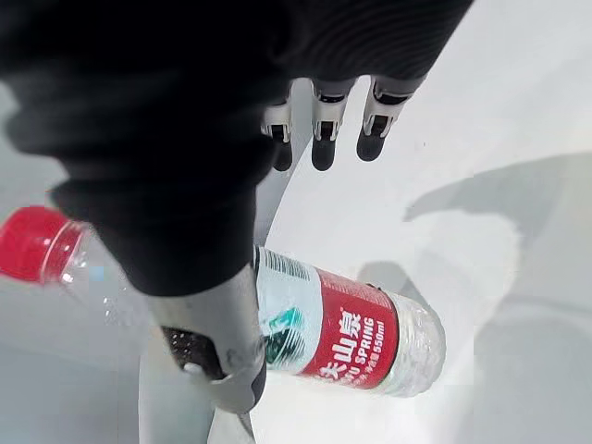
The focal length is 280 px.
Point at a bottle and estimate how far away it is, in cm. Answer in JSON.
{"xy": [334, 328], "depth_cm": 13.2}
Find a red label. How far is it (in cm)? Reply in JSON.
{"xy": [356, 351], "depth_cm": 13.8}
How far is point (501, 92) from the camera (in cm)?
20.4
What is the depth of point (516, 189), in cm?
16.5
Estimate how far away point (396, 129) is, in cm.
32.0
